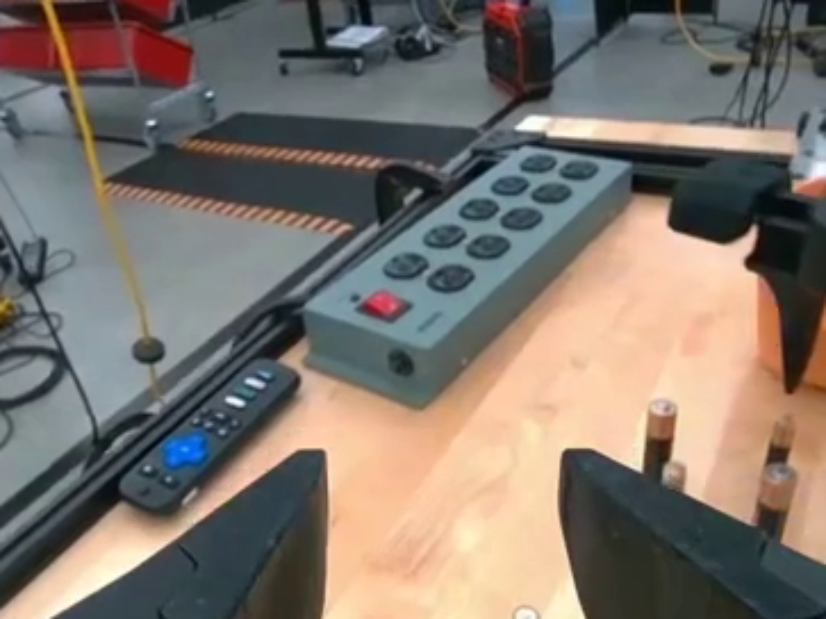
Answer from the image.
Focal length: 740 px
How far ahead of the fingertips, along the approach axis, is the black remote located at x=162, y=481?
About 31.1 cm
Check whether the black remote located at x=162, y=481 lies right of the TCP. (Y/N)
N
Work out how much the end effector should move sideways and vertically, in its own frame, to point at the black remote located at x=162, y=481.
15.0 cm left, 17.2 cm down
